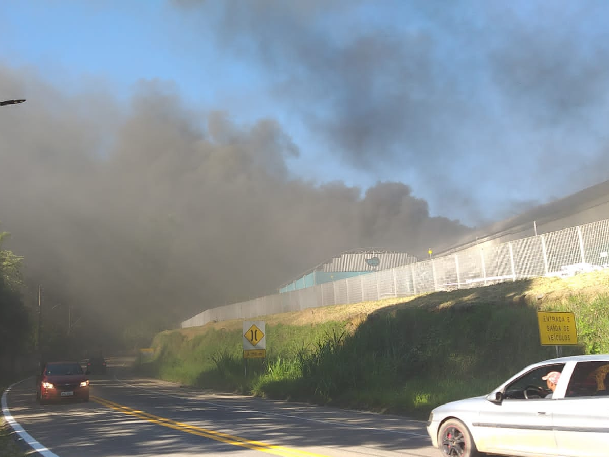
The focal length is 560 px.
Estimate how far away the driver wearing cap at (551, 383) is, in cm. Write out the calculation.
Endpoints: (555, 371), (546, 398)
True span ≈ 36.7 cm
Span in the image = √((555 − 546)² + (398 − 371)²) = 28 px
Distance = focal length × true span / span in the image = 560 × 36.7 / 28 = 734.0 cm
